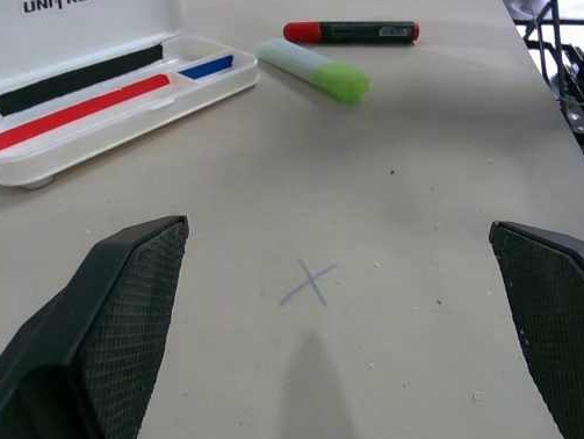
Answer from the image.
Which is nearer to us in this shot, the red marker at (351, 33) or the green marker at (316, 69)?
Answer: the green marker
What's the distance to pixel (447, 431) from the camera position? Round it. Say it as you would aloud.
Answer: fifteen centimetres
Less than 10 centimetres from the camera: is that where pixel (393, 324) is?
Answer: no
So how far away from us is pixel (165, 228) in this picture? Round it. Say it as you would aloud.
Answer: nine centimetres
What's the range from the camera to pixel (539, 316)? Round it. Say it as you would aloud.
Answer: eight centimetres
